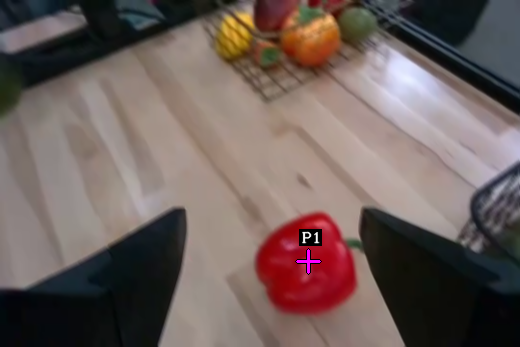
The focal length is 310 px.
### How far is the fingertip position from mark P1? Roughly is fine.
14 cm.

